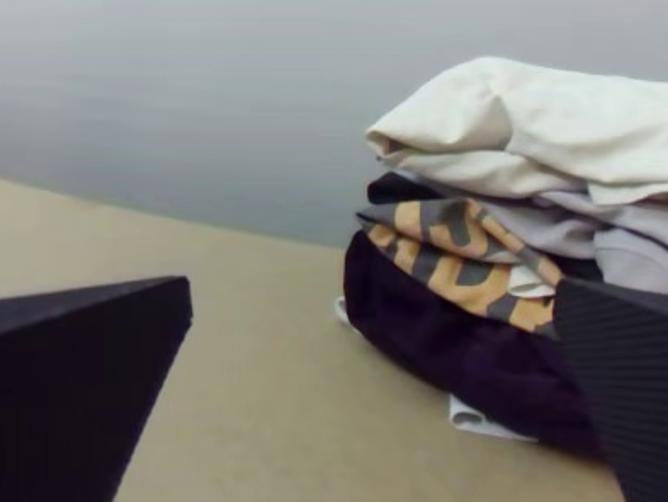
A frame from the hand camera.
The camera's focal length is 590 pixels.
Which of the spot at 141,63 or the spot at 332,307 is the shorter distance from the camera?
the spot at 332,307
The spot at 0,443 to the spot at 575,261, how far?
12.5 inches
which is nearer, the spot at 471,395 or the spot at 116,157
the spot at 471,395
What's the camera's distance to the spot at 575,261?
12.7 inches
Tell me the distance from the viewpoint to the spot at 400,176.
15.8 inches
